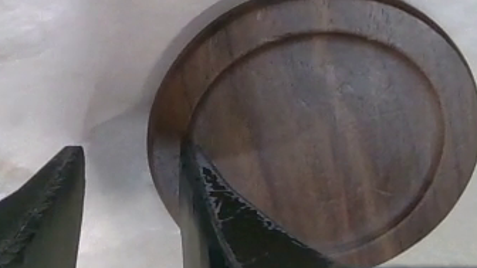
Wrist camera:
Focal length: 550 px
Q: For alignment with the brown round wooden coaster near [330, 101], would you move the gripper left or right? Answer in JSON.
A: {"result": "right"}
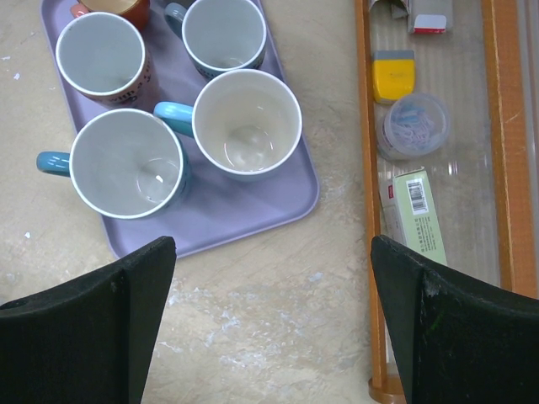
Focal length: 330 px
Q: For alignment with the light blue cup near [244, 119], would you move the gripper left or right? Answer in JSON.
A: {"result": "left"}
